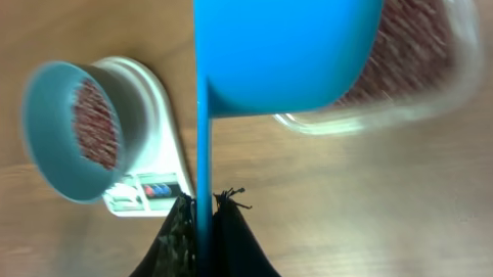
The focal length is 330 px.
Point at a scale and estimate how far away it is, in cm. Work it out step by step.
Location: (141, 196)
Edge pixels: (138, 63), (150, 216)
Apparent span = sqrt((150 - 138)**2 + (216 - 63)**2) = 153 px
Real span ~ 21.2 cm
Distance = focal length * real span / apparent span = 330 * 21.2 / 153 = 45.7 cm
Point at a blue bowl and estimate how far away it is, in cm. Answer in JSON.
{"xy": [78, 177], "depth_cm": 42.5}
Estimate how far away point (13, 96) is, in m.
0.593
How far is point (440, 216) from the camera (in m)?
0.307
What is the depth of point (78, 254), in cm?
57.2
